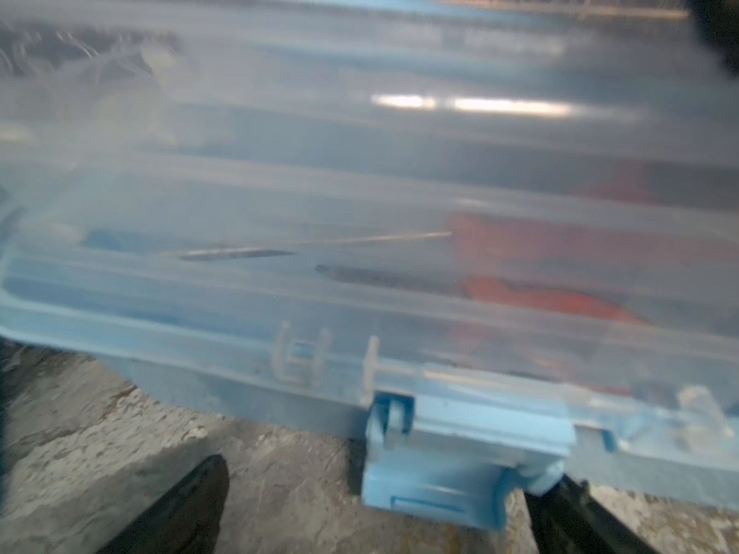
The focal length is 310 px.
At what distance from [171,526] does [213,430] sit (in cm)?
5.5

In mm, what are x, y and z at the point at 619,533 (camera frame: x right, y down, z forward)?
(50, 48, 63)

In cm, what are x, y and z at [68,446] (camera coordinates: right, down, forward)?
(-11.1, 5.8, 12.0)

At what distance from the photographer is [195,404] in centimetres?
11.6

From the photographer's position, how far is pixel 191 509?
0.075 metres

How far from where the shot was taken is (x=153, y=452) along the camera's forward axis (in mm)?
118

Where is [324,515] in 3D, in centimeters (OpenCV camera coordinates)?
(-1.4, 7.3, 10.5)

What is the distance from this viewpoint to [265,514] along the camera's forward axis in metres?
0.106

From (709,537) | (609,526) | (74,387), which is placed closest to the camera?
(609,526)

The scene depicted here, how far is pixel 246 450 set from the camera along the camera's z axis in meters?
0.116

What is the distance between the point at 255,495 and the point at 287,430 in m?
0.020

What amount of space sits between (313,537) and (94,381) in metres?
0.106

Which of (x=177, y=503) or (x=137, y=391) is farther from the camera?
(x=137, y=391)

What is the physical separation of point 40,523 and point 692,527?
214 millimetres

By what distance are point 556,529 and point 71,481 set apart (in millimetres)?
154

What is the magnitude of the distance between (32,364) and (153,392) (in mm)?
68

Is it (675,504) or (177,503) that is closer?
(177,503)

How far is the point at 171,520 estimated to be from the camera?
68 mm

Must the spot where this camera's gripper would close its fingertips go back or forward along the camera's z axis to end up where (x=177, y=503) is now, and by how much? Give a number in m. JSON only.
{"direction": "back", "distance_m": 0.026}

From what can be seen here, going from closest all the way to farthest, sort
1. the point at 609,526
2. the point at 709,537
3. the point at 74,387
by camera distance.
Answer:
the point at 609,526
the point at 709,537
the point at 74,387

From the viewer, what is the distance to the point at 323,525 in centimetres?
10.4

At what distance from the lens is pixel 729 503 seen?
0.099m

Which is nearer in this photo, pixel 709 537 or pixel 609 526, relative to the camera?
pixel 609 526

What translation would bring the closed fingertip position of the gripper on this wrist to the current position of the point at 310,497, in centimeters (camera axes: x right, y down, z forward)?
(-2.2, 2.3, 1.1)

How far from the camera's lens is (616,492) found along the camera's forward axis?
4.31 inches

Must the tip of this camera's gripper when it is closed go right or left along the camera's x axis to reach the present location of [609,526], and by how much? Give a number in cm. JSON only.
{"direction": "right", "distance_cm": 4.7}

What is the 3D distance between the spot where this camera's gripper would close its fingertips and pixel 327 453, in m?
0.028
